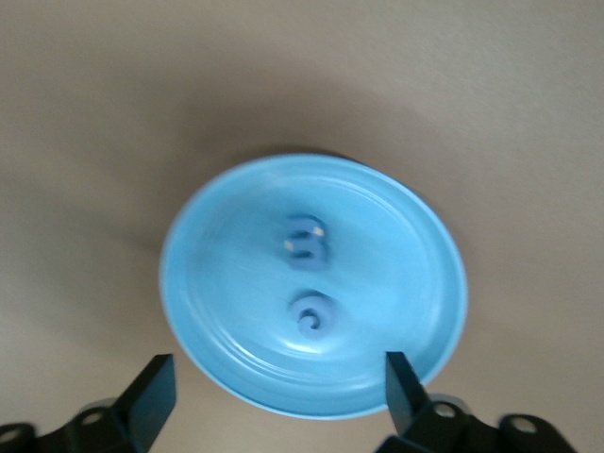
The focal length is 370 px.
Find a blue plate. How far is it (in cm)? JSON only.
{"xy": [401, 249], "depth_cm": 23.5}
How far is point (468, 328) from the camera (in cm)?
25.8
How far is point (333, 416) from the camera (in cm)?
26.8
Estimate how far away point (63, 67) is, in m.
0.22
